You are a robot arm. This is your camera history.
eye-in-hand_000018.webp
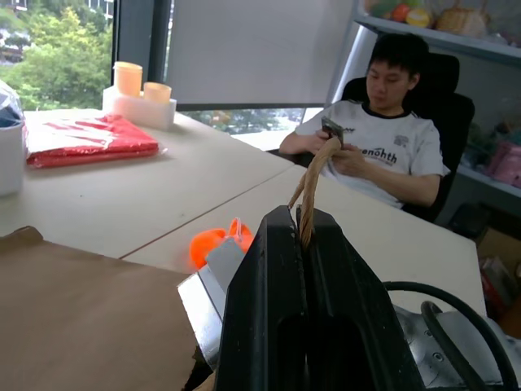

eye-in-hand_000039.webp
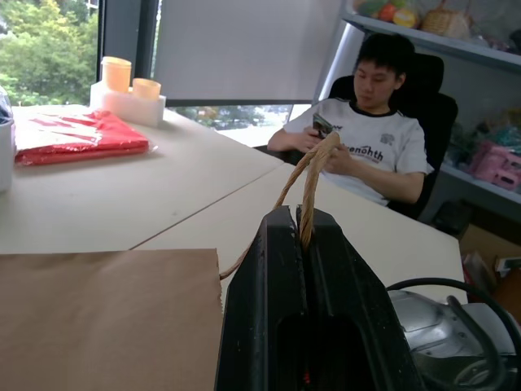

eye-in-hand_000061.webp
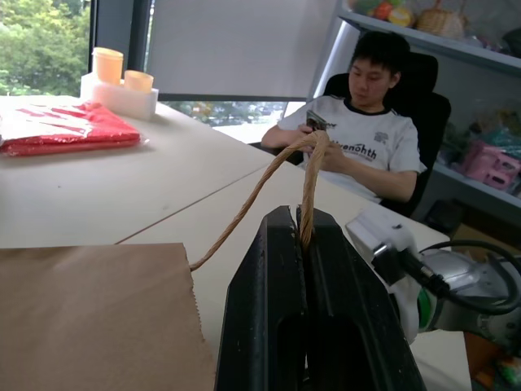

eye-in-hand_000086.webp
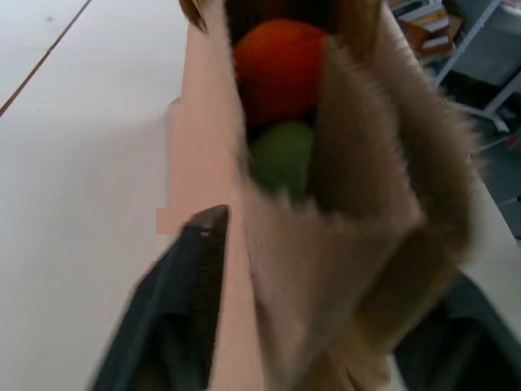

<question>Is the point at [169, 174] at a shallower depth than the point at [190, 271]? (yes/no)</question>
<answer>no</answer>
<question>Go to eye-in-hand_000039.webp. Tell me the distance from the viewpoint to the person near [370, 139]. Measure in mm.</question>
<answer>1006 millimeters</answer>
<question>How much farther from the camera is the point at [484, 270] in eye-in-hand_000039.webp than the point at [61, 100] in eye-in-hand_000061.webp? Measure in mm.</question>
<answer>704 millimeters</answer>
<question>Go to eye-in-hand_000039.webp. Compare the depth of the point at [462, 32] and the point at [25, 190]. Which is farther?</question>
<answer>the point at [462, 32]</answer>
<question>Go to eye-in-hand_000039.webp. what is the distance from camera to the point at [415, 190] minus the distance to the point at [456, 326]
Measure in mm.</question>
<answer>747 millimeters</answer>
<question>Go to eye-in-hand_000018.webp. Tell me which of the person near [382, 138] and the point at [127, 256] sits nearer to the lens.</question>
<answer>the point at [127, 256]</answer>
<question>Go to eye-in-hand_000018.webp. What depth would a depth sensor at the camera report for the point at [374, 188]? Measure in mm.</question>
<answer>991 millimeters</answer>
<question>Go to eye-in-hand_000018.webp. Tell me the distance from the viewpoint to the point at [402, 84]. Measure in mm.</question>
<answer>914 millimeters</answer>
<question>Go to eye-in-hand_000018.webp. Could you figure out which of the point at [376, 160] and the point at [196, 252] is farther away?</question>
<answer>the point at [376, 160]</answer>
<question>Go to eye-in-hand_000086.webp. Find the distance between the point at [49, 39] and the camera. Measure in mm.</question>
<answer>252 millimeters</answer>
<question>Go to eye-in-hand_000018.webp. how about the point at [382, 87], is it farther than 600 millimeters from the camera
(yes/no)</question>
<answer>yes</answer>
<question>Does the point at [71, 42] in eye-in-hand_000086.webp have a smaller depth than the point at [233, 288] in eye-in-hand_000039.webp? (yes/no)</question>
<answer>no</answer>
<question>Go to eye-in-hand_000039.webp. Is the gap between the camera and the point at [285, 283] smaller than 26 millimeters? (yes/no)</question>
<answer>no</answer>
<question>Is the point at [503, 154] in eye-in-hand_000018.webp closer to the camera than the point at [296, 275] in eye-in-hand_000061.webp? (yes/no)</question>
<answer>no</answer>
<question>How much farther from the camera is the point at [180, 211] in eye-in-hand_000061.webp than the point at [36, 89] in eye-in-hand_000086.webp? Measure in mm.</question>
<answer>215 millimeters</answer>
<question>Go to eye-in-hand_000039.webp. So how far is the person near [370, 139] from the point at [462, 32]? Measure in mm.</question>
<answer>519 millimeters</answer>
